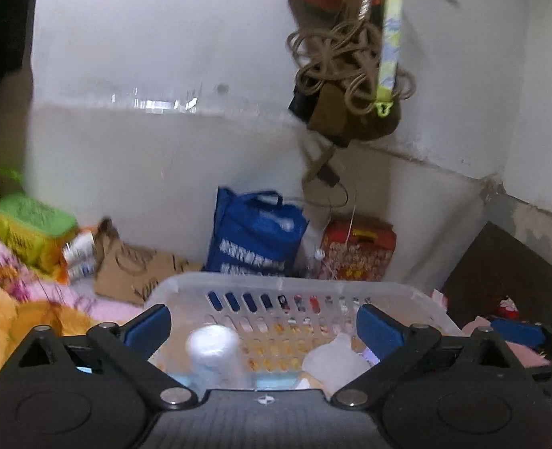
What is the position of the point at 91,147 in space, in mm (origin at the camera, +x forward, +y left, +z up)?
(736, 540, 236)

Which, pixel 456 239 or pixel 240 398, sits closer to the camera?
pixel 240 398

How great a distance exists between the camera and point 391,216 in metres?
1.012

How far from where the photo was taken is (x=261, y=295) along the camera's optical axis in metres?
0.261

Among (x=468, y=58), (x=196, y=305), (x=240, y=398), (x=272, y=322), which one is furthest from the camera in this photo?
(x=468, y=58)

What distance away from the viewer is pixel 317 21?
0.701 metres

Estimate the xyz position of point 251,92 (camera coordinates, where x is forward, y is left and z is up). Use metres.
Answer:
(0.779, 0.067, 0.373)

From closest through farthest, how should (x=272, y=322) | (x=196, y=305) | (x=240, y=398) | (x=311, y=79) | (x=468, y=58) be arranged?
(x=240, y=398) → (x=196, y=305) → (x=272, y=322) → (x=311, y=79) → (x=468, y=58)

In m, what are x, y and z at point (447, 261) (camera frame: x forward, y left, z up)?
(1.146, -0.753, -0.155)

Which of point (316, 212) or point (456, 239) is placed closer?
point (316, 212)

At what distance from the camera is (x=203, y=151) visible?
0.815 m

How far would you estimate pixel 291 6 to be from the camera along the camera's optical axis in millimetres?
686

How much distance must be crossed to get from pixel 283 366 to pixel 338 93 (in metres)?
0.546

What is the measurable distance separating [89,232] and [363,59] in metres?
0.892

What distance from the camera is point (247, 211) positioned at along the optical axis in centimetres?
80.4

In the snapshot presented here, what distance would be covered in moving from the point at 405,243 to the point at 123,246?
1.008 metres

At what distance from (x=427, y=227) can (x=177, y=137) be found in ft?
3.109

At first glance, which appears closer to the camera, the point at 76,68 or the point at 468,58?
the point at 76,68

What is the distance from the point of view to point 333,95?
59.5 centimetres

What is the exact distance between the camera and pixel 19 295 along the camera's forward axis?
536mm

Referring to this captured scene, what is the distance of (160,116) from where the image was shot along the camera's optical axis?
2.458 feet

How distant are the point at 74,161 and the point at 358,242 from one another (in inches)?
37.36

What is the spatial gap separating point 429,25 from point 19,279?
1.486 m
